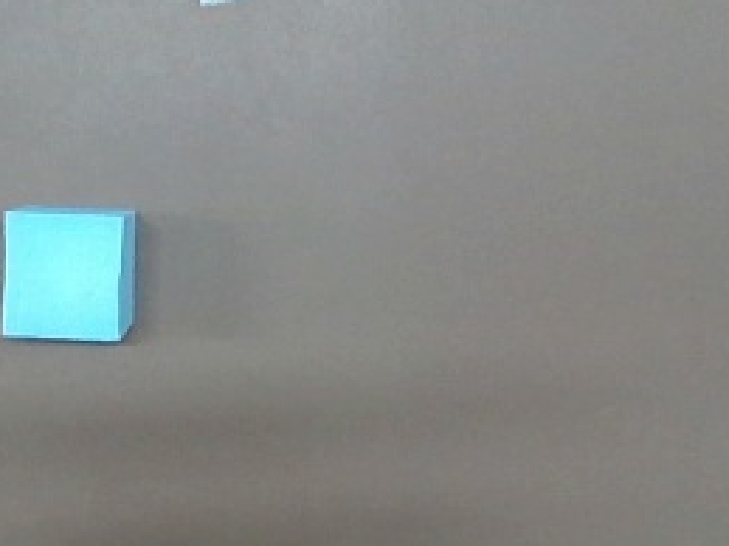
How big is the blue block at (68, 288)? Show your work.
Actual size: about 6.4 cm
Opposite edges: (68, 209), (68, 339)
Size in pixels = 339 - 209 = 130 px
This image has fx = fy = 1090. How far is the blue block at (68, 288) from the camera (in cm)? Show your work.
Distance from the camera = focal length * actual size / size in pixels = 1090 * 6.4 / 130 = 53.7 cm
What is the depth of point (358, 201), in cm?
58.7
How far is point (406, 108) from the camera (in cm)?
58.0
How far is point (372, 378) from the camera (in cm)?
60.2
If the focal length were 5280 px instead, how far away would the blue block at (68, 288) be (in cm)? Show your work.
Distance from the camera = focal length * actual size / size in pixels = 5280 * 6.4 / 130 = 259.9 cm
